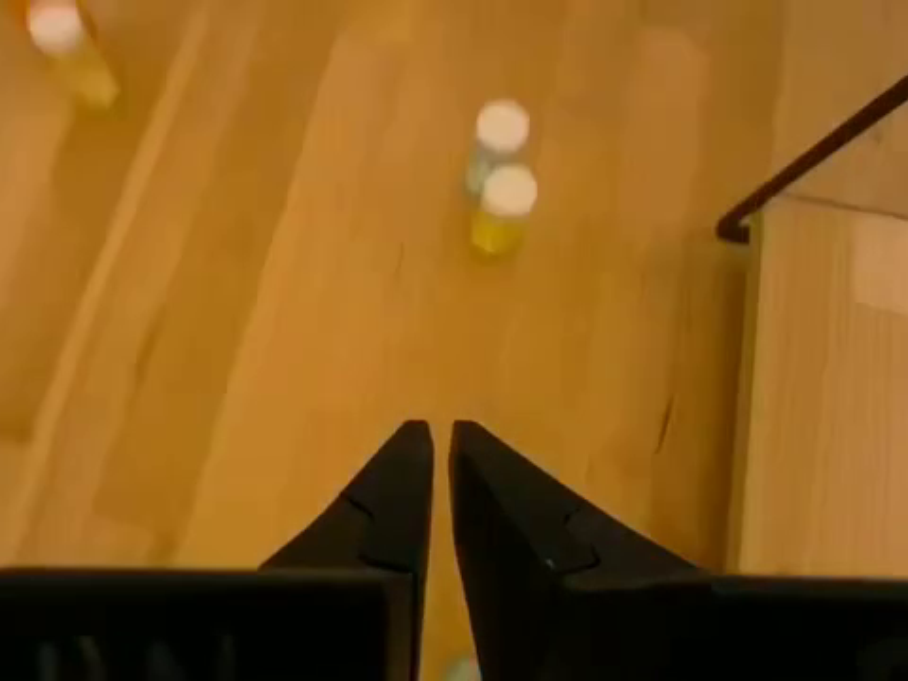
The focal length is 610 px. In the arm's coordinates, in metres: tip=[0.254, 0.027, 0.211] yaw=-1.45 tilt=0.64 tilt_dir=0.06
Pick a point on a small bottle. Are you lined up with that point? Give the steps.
Small bottle: at (511, 186)
Going straight down, the gripper lands at: (387, 502)
Gap right in the picture ≈ 0.058 m
Gap up in the picture ≈ 0.148 m
Picture right, in the arm's axes = (cos(yaw), sin(yaw)) = (cos(-1.45), sin(-1.45)) = (0.121, -0.993)
Picture up, in the arm's axes = (-sin(yaw), cos(yaw)) = (0.993, 0.121)
Move = gap right × picture right + gap up × picture up = 0.058 × (0.121, -0.993) + 0.148 × (0.993, 0.121) = (0.154, -0.040) m
Goal = tip + move = (0.254, 0.027) + (0.154, -0.040) = (0.408, -0.013) m
Distance to move = √(0.154² + (-0.040)²) = 0.159 m
Lined up (within 0.02 m)? 0.159 ≥ 0.02, so no
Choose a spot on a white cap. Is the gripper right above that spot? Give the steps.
White cap: at (502, 123)
Going straight down, the gripper lands at: (387, 502)
Gap right in the picture ≈ 0.055 m
Gap up in the picture ≈ 0.183 m
Picture right, in the arm's axes = (cos(yaw), sin(yaw)) = (cos(-1.45), sin(-1.45)) = (0.121, -0.993)
Picture up, in the arm's axes = (-sin(yaw), cos(yaw)) = (0.993, 0.121)
Move = gap right × picture right + gap up × picture up = 0.055 × (0.121, -0.993) + 0.183 × (0.993, 0.121) = (0.188, -0.032) m
Goal = tip + move = (0.254, 0.027) + (0.188, -0.032) = (0.442, -0.005) m
Distance to move = √(0.188² + (-0.032)²) = 0.191 m
Lined up (within 0.02 m)? 0.191 ≥ 0.02, so no
